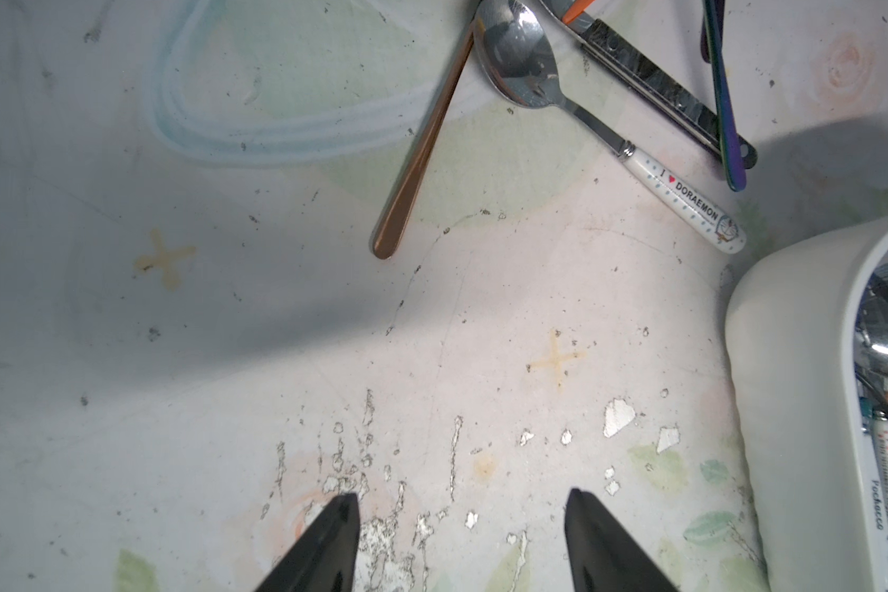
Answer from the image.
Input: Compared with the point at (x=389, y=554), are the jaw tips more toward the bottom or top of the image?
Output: Top.
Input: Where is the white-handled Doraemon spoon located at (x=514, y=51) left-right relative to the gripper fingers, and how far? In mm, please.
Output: Right by 23 millimetres.
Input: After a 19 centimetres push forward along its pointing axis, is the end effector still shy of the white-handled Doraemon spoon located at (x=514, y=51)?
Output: No.
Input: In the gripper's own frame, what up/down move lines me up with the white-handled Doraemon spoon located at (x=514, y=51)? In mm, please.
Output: Up by 106 millimetres.
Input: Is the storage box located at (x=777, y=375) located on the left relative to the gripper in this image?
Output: No.
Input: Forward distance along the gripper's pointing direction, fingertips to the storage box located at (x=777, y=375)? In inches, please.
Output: Approximately 2.8 inches.
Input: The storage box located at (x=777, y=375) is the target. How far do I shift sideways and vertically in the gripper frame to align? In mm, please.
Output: Right by 149 millimetres, down by 23 millimetres.
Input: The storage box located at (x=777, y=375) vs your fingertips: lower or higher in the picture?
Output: Higher.
